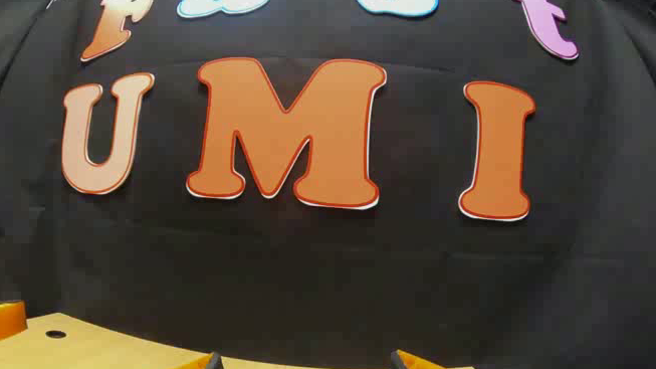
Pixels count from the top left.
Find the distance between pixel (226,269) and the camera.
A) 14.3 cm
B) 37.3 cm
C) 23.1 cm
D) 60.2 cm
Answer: D) 60.2 cm
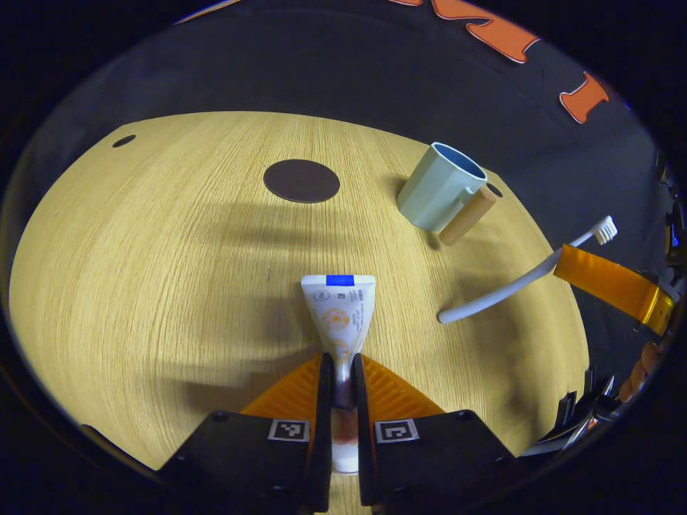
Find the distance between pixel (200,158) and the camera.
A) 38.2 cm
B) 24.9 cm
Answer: B) 24.9 cm
